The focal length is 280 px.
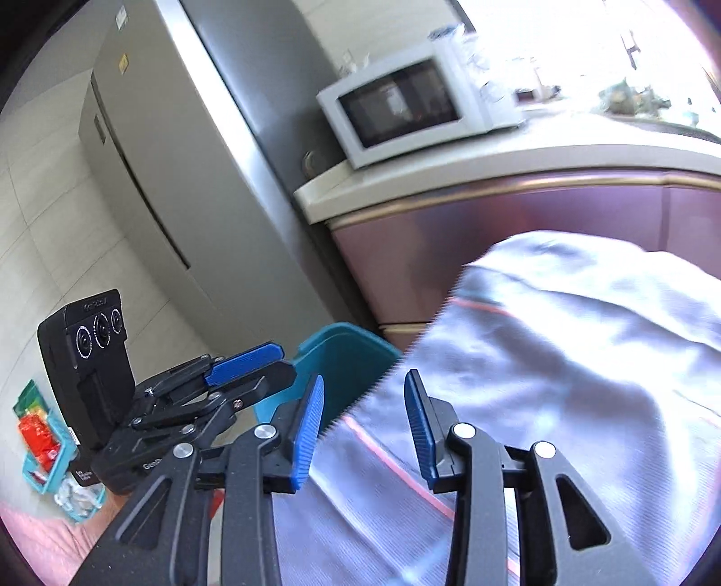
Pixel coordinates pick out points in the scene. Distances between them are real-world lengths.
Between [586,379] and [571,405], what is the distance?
0.87 inches

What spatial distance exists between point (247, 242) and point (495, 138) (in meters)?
0.602

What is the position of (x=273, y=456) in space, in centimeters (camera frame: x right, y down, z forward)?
(-2.5, 4.2, 6.9)

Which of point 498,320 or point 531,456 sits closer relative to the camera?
point 531,456

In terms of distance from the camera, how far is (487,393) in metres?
0.179

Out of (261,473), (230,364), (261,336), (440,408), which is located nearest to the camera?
(261,473)

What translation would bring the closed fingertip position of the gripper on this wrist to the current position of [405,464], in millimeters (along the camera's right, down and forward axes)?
(28, 66, 36)

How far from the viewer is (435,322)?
25.7 centimetres

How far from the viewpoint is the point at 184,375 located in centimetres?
16.9

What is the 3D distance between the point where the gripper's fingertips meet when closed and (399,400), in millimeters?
93

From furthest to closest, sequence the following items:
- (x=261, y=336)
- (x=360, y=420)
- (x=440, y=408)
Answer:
(x=261, y=336), (x=360, y=420), (x=440, y=408)

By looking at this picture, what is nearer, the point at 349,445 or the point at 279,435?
the point at 279,435

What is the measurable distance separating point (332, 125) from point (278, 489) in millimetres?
769

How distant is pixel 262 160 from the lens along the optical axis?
49.5 cm

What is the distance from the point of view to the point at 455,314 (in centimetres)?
24.9

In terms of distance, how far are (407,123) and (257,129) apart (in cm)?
34.8

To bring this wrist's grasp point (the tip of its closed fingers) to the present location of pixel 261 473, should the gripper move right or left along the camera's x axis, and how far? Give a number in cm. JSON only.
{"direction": "left", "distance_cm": 2.7}

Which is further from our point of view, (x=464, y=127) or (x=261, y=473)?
(x=464, y=127)

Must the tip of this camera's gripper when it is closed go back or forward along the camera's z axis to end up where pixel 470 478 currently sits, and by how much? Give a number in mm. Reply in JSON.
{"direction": "back", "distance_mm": 73}

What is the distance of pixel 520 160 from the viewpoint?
1.149 feet

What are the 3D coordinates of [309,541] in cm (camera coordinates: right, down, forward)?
(-3.7, 16.0, 14.1)

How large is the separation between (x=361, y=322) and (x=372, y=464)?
1.963 feet

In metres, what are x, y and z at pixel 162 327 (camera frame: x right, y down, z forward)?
(-0.938, 0.077, 1.058)

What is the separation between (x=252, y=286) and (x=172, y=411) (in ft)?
2.071

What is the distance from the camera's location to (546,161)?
12.98 inches

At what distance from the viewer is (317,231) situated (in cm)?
63.5

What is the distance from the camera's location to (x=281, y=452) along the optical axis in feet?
0.233
